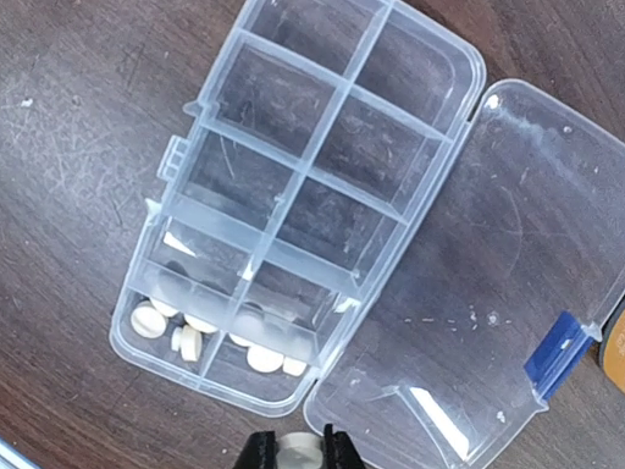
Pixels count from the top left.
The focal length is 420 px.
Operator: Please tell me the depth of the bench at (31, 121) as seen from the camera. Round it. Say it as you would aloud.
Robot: Eleven centimetres.
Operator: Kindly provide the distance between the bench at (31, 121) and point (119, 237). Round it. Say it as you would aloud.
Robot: Five centimetres.
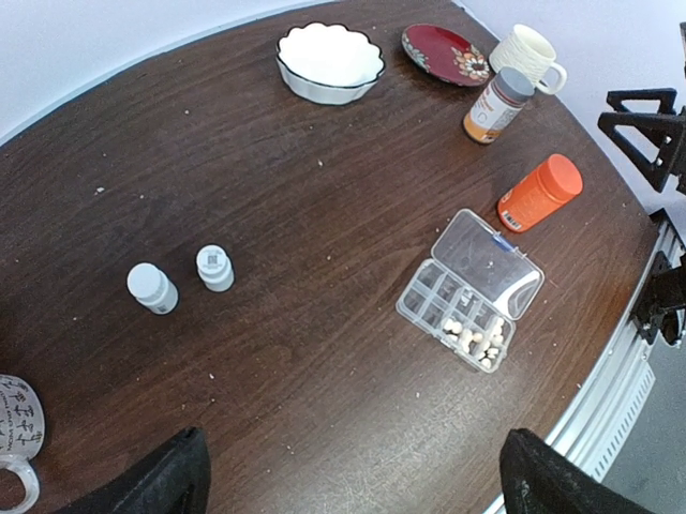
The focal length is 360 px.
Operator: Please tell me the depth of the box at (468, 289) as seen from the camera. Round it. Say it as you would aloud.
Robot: Thirty-seven centimetres.
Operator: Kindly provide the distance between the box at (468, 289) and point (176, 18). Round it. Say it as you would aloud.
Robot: Fifty-four centimetres.
